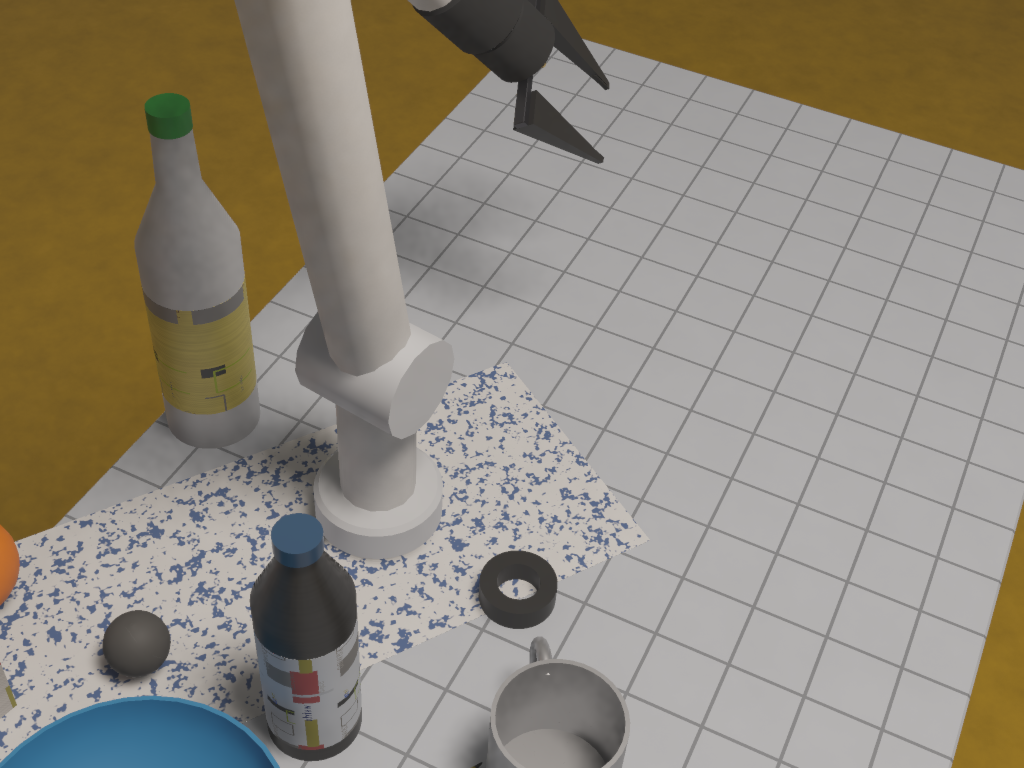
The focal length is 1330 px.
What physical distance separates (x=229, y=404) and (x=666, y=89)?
688 millimetres

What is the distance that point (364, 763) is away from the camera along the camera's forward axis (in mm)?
885

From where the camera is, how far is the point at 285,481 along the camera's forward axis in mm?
1054

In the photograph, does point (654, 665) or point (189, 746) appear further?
point (654, 665)

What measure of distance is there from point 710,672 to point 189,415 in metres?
0.45

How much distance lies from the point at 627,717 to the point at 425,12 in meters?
0.49

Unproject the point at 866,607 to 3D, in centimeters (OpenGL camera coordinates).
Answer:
(26.7, -16.8, -99.8)

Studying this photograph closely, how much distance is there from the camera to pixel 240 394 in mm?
1051

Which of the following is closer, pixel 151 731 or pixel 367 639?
pixel 151 731

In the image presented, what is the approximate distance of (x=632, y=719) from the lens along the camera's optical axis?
0.92 metres

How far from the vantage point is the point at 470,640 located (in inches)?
37.74

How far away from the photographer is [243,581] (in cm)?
98.4

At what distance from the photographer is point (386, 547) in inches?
39.05

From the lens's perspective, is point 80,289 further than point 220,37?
No

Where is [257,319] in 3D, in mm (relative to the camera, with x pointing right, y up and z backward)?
(-228, 58, -1186)

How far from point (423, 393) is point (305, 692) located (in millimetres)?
217

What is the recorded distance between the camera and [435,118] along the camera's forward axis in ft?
8.39
